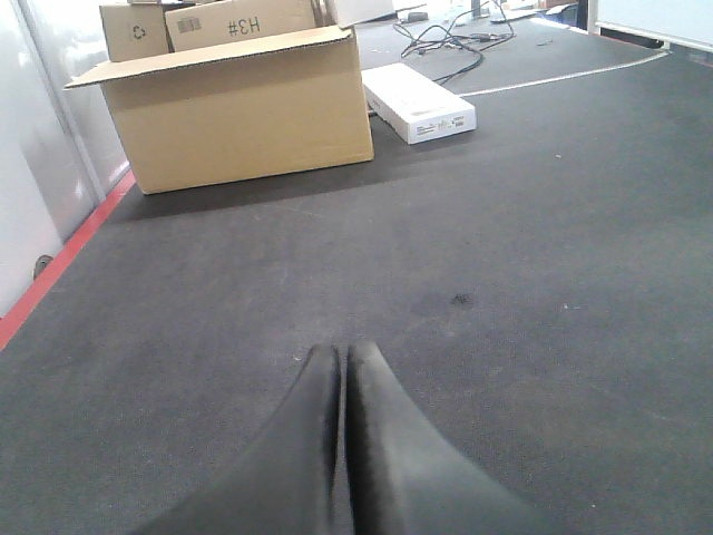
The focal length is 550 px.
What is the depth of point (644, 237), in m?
0.644
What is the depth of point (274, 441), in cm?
8.1
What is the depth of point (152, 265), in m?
0.795
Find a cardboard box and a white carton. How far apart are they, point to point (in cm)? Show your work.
Cardboard box: pixel (273, 105), depth ≈ 97.4 cm
White carton: pixel (419, 108), depth ≈ 111.5 cm
Difference across the image ≈ 27.9 cm
Depth difference = 111.5 - 97.4 = 14.1 cm
Total distance = sqrt(difference across the image^2 + depth difference^2) = sqrt(27.9^2 + 14.1^2) = 31.3 cm
